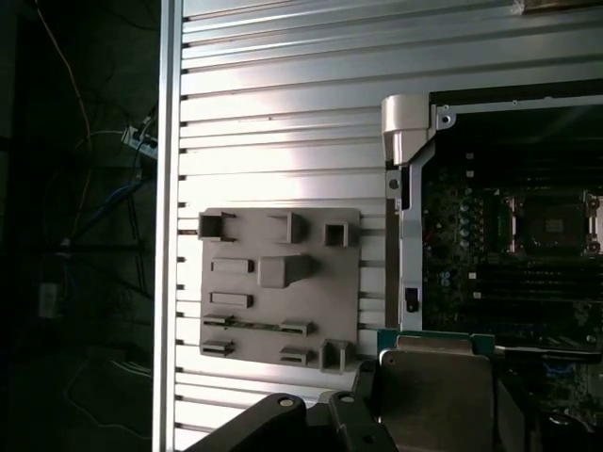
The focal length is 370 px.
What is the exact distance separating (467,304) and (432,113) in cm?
20.8

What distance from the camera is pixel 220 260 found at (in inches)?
16.98

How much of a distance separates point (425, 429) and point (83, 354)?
1.85m

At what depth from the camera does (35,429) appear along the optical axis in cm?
168.3

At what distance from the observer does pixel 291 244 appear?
1.375ft

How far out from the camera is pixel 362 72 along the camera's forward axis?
42.0 cm

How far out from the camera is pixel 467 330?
0.38m

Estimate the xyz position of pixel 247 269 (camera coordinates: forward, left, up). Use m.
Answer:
(0.422, 0.059, -0.041)

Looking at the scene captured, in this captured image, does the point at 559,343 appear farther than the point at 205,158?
No

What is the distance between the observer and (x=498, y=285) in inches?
14.96

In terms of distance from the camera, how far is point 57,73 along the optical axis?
171.5 cm

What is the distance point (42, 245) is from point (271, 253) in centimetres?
173.5

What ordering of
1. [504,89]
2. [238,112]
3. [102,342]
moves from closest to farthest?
[504,89]
[238,112]
[102,342]

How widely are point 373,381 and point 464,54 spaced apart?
1.342 feet

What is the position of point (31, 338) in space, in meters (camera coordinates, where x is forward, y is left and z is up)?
(1.711, 1.243, -0.488)

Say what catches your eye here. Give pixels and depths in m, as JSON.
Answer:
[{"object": "cpu", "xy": [435, 389], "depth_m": 0.118}]

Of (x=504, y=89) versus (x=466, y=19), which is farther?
(x=466, y=19)

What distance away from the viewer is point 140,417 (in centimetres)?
150.9
